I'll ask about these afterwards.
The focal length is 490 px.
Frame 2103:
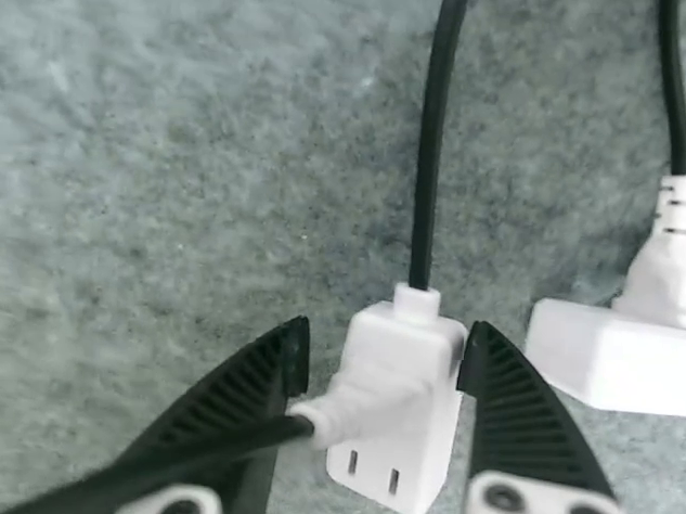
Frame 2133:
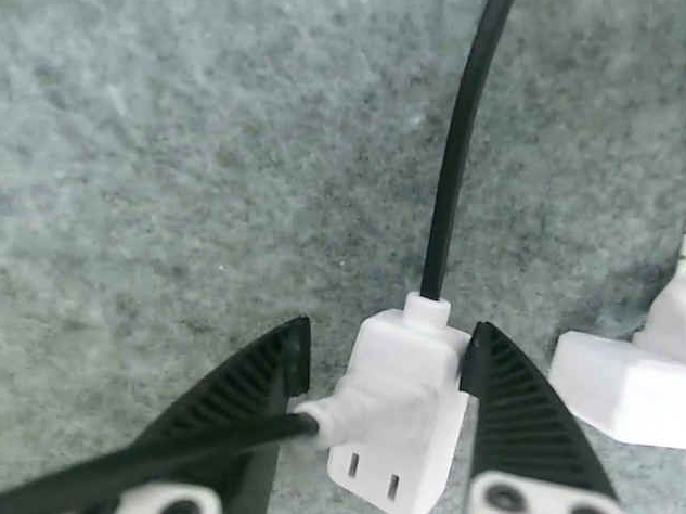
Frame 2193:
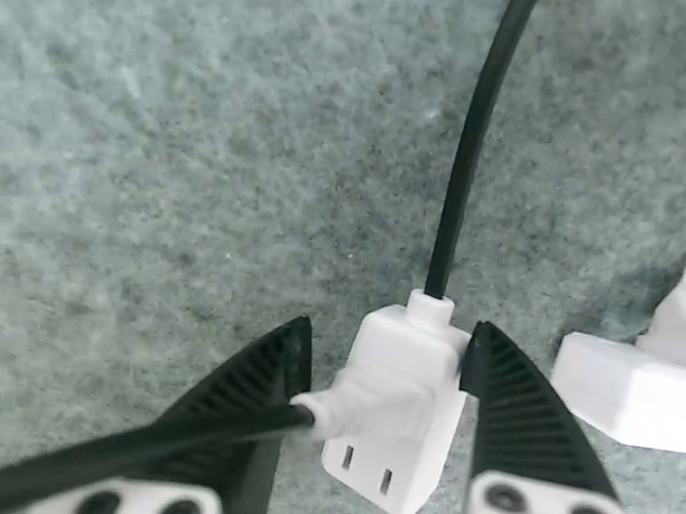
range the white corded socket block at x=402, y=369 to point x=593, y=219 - 7.0 cm.
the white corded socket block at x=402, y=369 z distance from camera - 11.6 cm.
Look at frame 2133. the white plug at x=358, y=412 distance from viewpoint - 10.4 cm.
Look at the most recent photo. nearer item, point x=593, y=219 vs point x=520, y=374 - Point x=520, y=374.
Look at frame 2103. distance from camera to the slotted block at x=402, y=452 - 11.6 cm.
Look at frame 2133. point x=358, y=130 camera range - 12.5 cm.
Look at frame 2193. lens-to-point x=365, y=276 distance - 13.9 cm.
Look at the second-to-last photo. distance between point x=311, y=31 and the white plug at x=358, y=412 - 8.9 cm.
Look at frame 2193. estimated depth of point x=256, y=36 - 11.6 cm.
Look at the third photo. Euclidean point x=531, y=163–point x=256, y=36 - 7.7 cm.
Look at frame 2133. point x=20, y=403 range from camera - 14.6 cm.
